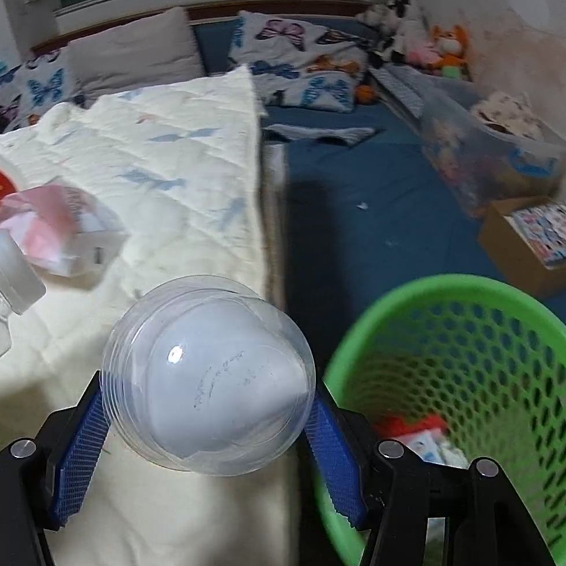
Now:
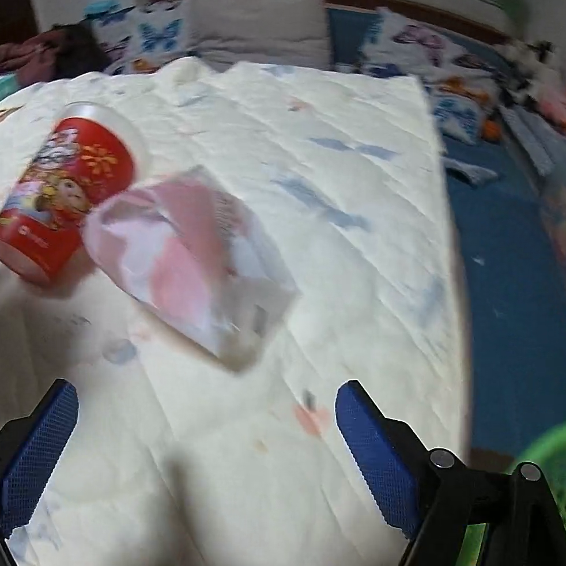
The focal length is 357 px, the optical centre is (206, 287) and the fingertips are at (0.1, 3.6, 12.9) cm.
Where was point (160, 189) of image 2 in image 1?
[26, 192]
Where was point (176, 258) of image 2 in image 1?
[38, 228]
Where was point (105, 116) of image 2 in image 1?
out of view
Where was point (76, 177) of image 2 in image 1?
out of view
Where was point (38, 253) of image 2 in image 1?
out of view
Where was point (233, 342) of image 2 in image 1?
[79, 267]
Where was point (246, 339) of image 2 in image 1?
[91, 267]
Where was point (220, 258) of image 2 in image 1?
[70, 226]
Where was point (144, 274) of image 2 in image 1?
[20, 243]
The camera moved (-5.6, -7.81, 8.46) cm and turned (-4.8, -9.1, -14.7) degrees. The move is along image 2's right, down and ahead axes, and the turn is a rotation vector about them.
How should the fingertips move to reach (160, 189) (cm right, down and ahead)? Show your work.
Match in image 1: (26, 192)
Lens distortion: too large to triangulate
Depth ~ 19.2 cm
Right of the camera ~ -2.5 cm
Down from the camera ~ -5.5 cm
From the fingertips = (right, down, depth) - fingertips = (-2.5, -5.5, 19.2) - (0.1, 3.6, 12.9) = (-2.6, -9.1, 6.3) cm
Is that point where the fingertips would close? no
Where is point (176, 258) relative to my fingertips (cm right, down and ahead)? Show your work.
Match in image 1: (38, 228)
Lens distortion: too large to triangulate
Depth ~ 17.1 cm
Right of the camera = (x - centre x) * depth / focal length = (176 - 206) * 17.1 / 357 = -1.4 cm
Down from the camera = (y - centre y) * depth / focal length = (258 - 287) * 17.1 / 357 = -1.4 cm
From the fingertips = (right, down, depth) - fingertips = (-1.4, -1.4, 17.1) - (0.1, 3.6, 12.9) = (-1.5, -5.0, 4.2) cm
Is that point where the fingertips would close? no
